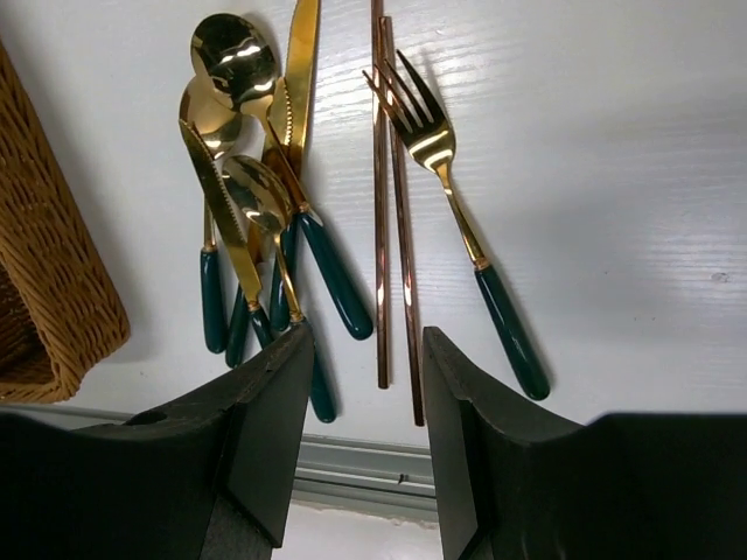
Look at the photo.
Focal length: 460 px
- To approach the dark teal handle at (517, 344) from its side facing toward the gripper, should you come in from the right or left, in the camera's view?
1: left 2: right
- 1
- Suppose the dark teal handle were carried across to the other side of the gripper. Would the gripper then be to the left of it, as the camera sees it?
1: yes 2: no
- 2
